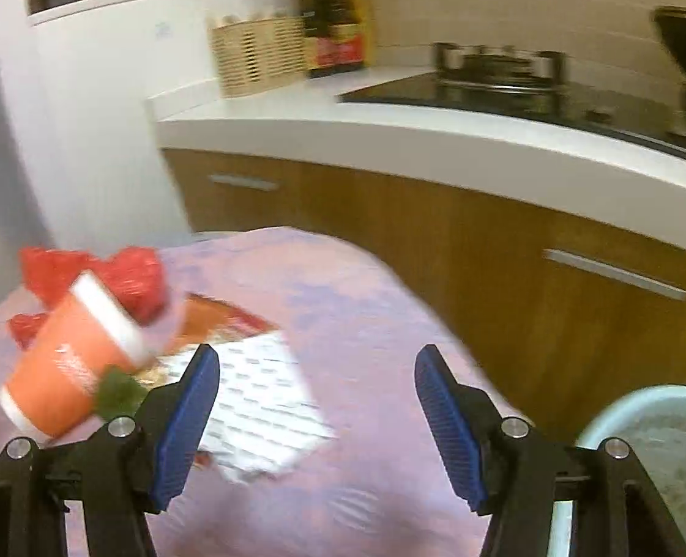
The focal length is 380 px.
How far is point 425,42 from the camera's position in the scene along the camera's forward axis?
770mm

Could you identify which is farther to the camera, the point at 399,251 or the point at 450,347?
the point at 399,251

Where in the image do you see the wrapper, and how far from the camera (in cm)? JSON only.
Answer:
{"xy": [261, 409], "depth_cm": 20.6}

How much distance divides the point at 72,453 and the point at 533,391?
1.530 feet

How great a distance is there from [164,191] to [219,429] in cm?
57.1

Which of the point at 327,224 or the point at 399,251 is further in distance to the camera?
the point at 327,224

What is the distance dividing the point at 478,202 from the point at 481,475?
0.301 m

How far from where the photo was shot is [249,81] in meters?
0.620

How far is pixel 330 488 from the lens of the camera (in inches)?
7.06

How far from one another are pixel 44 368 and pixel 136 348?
6.9 cm

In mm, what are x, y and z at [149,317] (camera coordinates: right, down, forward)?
(-171, 36, 303)

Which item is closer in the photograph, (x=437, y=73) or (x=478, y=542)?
(x=478, y=542)

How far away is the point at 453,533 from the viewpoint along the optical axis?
15.1 centimetres

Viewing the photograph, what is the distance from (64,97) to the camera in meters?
0.417

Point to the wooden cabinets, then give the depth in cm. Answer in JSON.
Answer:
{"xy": [536, 293], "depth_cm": 34.3}

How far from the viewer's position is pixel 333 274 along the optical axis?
32.7 cm

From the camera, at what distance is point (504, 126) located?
0.303 metres

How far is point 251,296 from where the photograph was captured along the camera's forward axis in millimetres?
315

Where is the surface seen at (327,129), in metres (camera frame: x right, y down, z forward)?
(-0.015, -0.155, 0.372)
